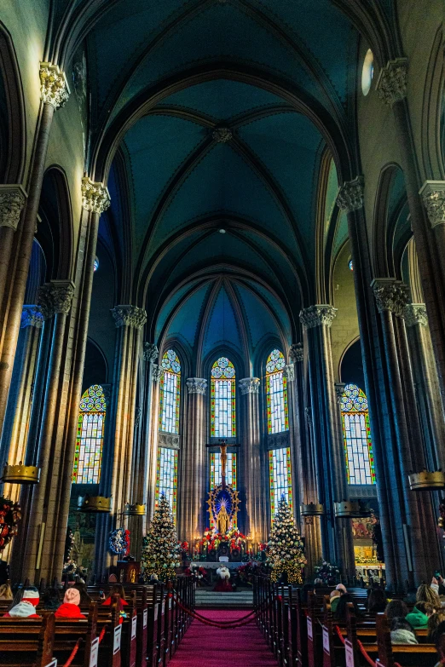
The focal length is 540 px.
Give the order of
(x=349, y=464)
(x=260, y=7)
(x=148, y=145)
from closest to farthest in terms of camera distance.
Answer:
1. (x=260, y=7)
2. (x=148, y=145)
3. (x=349, y=464)

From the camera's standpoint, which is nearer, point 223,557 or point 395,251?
point 395,251

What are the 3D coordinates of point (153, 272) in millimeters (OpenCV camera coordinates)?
(-3366, -2973, 26312)

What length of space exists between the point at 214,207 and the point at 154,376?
389 inches

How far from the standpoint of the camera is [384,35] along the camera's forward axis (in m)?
13.6

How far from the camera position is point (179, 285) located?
1224 inches

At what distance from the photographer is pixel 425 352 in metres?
18.8

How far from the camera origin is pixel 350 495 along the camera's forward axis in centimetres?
2786

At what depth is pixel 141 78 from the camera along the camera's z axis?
18656 mm

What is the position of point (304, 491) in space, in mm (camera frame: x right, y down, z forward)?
(3862, 7444, 25500)

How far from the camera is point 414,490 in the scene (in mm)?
11734

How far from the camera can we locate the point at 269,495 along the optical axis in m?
33.1

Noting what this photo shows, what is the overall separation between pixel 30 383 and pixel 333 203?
48.2 ft

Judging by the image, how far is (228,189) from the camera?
26906mm

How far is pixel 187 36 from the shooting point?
1859cm

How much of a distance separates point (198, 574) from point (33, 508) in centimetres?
1642

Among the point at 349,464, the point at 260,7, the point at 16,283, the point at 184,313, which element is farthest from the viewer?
the point at 184,313

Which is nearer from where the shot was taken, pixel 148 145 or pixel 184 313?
pixel 148 145

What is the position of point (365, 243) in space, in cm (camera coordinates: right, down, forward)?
(417, -264, 1584)

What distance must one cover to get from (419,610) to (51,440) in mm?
9315

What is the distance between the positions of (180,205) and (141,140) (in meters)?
4.77

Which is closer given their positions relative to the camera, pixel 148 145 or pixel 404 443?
pixel 404 443

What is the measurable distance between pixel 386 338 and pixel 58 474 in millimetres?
9000
